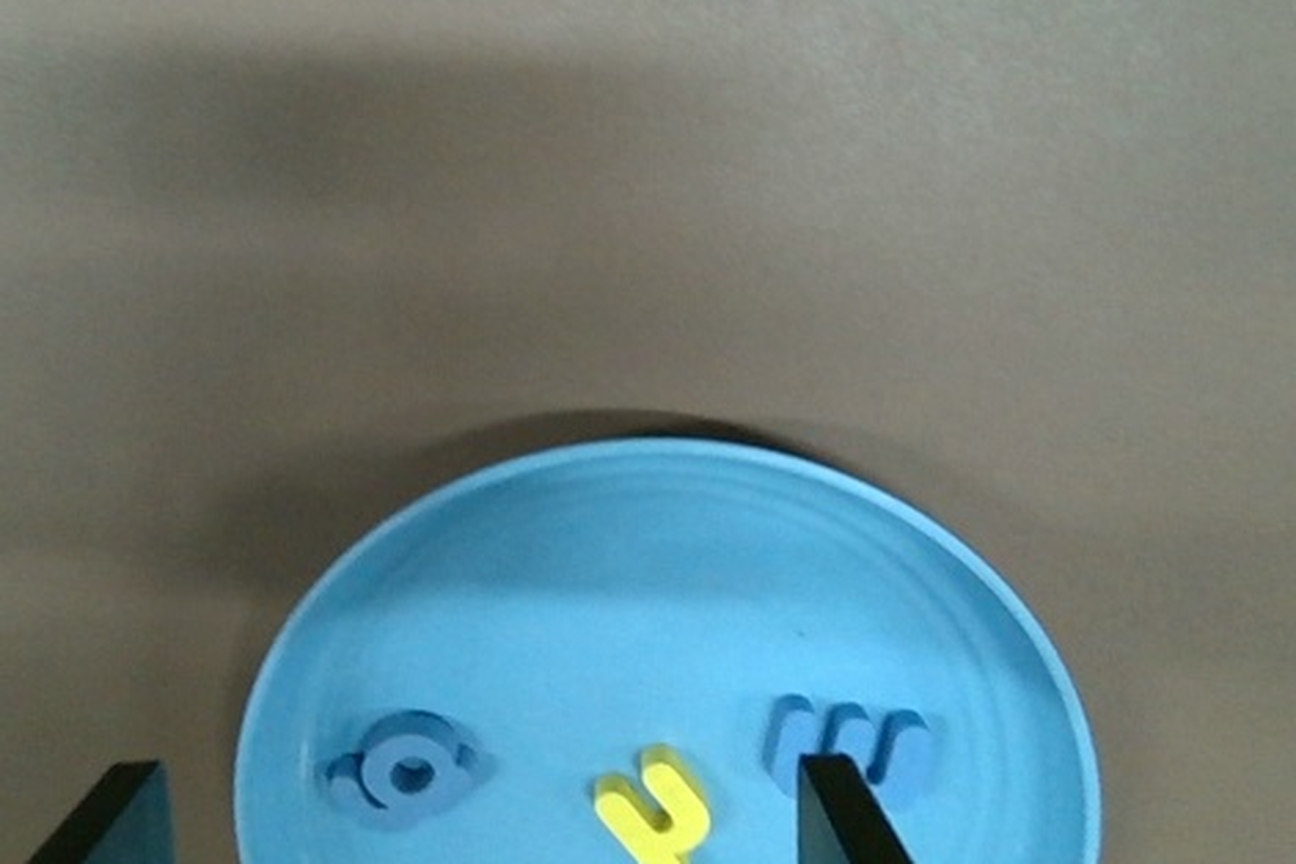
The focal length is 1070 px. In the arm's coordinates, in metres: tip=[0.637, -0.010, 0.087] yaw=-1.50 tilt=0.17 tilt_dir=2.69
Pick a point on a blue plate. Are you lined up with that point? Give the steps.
Blue plate: pixel (584, 606)
Going straight down, the gripper lands at: (536, 547)
Gap right in the image ≈ 0.011 m
Gap up in the image ≈ -0.016 m
Image right, in the arm's axes = (cos(yaw), sin(yaw)) = (cos(-1.50), sin(-1.50)) = (0.071, -0.997)
Image up, in the arm's axes = (-sin(yaw), cos(yaw)) = (0.997, 0.071)
Move = gap right × image right + gap up × image up = 0.011 × (0.071, -0.997) + (-0.016) × (0.997, 0.071) = (-0.015, -0.012) m
Goal = tip + move = (0.637, -0.010) + (-0.015, -0.012) = (0.622, -0.022) m
Length of the move = √((-0.015)² + (-0.012)²) = 0.019 m
Lined up (within 0.02 m)? 0.019 < 0.02, so yes
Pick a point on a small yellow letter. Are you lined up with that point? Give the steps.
Small yellow letter: pixel (670, 832)
Going straight down, the gripper lands at: (536, 547)
Gap right in the image ≈ 0.032 m
Gap up in the image ≈ -0.071 m
Image right, in the arm's axes = (cos(yaw), sin(yaw)) = (cos(-1.50), sin(-1.50)) = (0.071, -0.997)
Image up, in the arm's axes = (-sin(yaw), cos(yaw)) = (0.997, 0.071)
Move = gap right × image right + gap up × image up = 0.032 × (0.071, -0.997) + (-0.071) × (0.997, 0.071) = (-0.069, -0.037) m
Goal = tip + move = (0.637, -0.010) + (-0.069, -0.037) = (0.568, -0.047) m
Length of the move = √((-0.069)² + (-0.037)²) = 0.078 m
Lined up (within 0.02 m)? 0.078 ≥ 0.02, so no
